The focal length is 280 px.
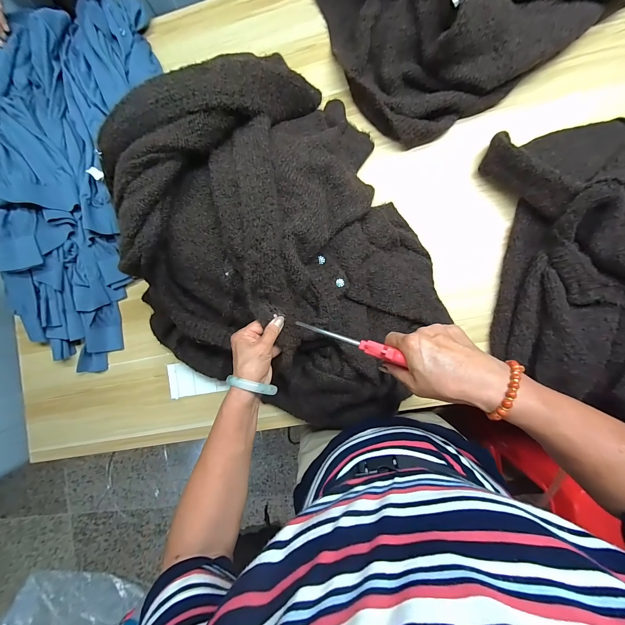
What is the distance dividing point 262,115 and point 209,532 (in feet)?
1.841

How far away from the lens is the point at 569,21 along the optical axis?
0.478m

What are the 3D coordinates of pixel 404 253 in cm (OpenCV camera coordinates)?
(17.8, -11.5, 53.7)

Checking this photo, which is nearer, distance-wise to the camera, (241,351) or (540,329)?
(241,351)

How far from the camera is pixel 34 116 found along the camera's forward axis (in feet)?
2.009

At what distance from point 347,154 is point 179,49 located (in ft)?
1.714

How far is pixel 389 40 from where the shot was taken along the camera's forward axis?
0.536 m

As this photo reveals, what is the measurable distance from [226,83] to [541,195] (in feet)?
1.773

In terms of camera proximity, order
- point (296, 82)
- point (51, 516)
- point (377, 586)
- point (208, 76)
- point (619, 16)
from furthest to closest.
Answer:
point (51, 516)
point (619, 16)
point (296, 82)
point (208, 76)
point (377, 586)

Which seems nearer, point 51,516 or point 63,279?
point 63,279

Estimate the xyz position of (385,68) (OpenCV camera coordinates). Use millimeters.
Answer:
(146, -488, 551)

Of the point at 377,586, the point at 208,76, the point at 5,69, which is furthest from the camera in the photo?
the point at 5,69

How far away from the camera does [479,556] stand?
192 mm

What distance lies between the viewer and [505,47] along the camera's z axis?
47.3 cm

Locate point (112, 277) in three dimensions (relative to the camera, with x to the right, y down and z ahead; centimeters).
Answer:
(-46.0, -8.0, 63.4)

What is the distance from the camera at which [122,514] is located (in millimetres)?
1359

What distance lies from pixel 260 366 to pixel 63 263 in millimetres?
557

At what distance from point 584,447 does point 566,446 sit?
0.012 meters

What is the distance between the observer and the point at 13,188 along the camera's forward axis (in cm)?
57.1

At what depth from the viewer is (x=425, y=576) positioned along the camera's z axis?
0.188m

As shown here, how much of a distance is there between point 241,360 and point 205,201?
248 mm

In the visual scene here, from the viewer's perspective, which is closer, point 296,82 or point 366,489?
point 366,489

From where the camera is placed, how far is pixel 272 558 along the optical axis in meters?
0.239
